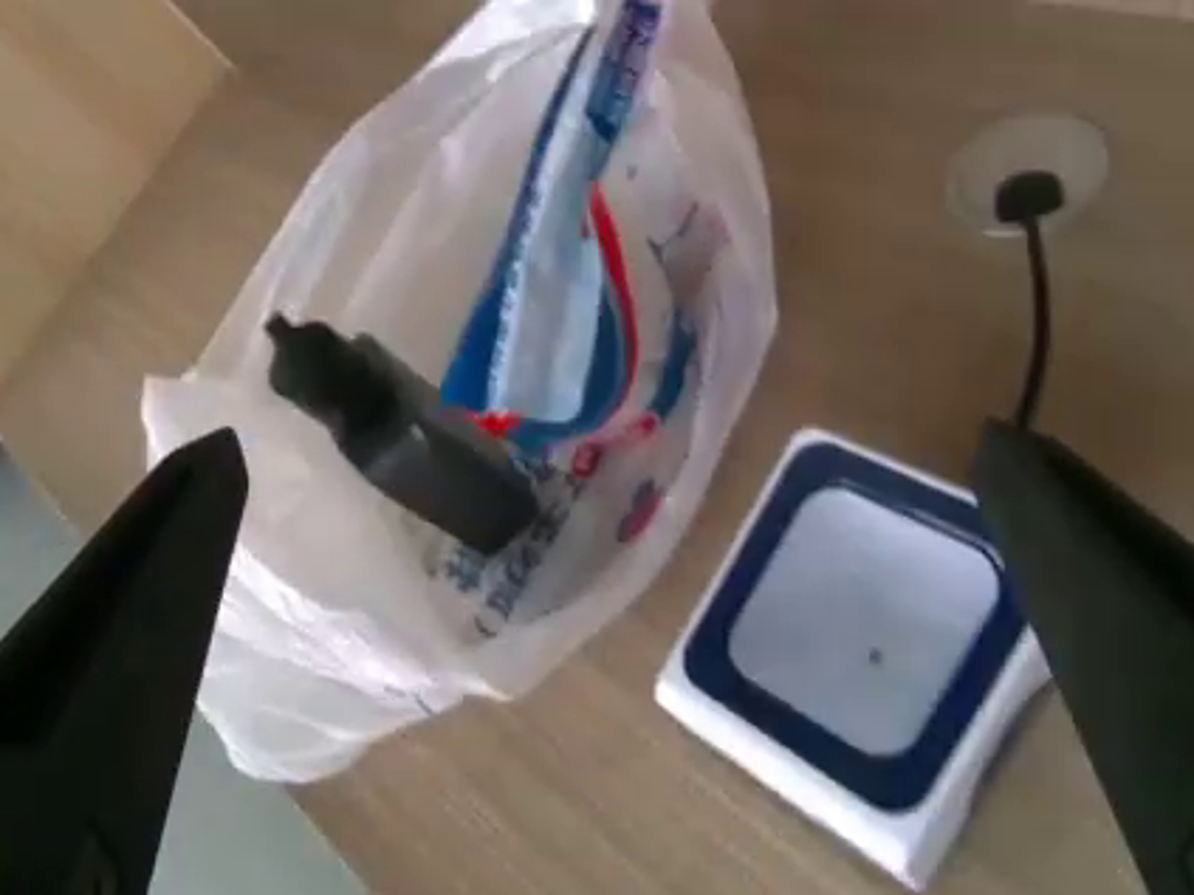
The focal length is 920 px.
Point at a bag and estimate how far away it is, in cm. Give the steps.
Position in the image: (509, 103)
Endpoints: (210, 718), (730, 65)
Size in the image = sqrt((730 - 210)^2 + (718 - 65)^2) = 835 px
Physical size: about 36.2 cm
Distance = focal length * physical size / size in the image = 920 * 36.2 / 835 = 39.9 cm
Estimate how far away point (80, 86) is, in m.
0.64
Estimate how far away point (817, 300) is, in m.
0.41
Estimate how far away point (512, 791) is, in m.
0.37
